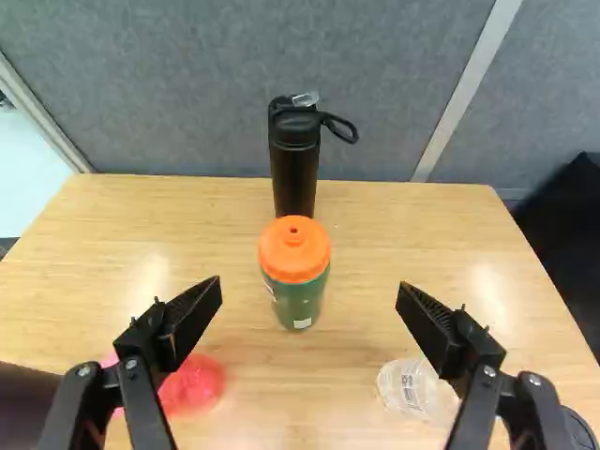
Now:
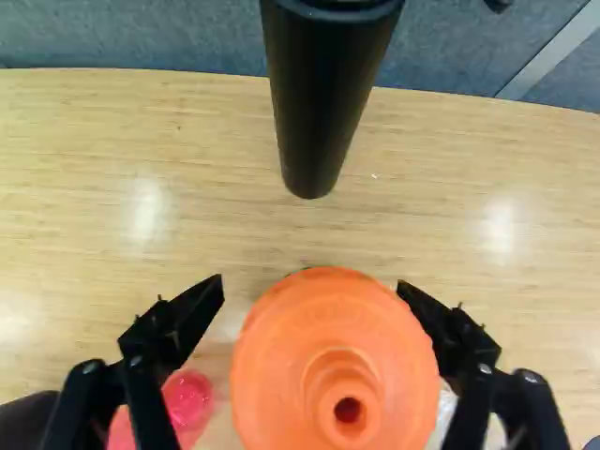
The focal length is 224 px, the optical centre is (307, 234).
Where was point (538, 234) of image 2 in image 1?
[451, 255]
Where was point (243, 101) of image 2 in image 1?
[253, 190]
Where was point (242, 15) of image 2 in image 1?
[255, 149]
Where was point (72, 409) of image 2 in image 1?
on the gripper
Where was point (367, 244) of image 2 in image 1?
[334, 266]
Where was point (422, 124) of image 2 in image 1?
[363, 197]
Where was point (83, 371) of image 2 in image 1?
on the gripper
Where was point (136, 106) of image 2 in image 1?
[186, 194]
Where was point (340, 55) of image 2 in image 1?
[297, 160]
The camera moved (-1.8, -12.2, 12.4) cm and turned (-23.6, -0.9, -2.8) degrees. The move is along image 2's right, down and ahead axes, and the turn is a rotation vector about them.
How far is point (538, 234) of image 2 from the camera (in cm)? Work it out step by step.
Match in image 1: (451, 255)
Lens distortion: too large to triangulate
Estimated depth ≈ 29.0 cm
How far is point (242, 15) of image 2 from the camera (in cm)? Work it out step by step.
Match in image 1: (255, 149)
Lens distortion: small
Corrected for the turn = (255, 149) rotated by (23.6, 0.9, 2.8) degrees = (251, 12)
Shift in x = 251 − 242 = 9 px, too small to triangulate
Estimated depth ≈ 27.3 cm
